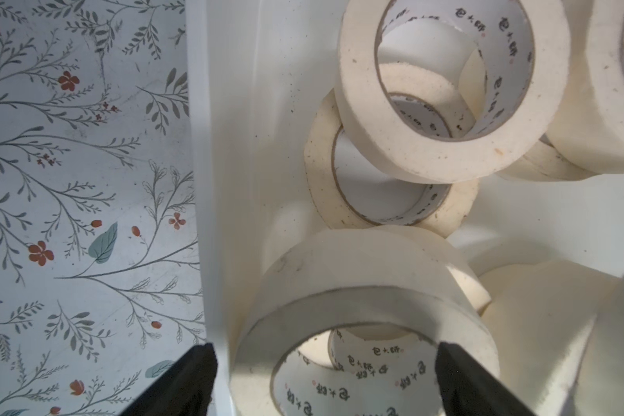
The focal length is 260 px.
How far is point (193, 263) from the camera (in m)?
0.208
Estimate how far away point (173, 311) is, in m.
0.209
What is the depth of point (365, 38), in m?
0.129
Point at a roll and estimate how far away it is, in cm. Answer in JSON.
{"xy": [352, 276], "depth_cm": 9.4}
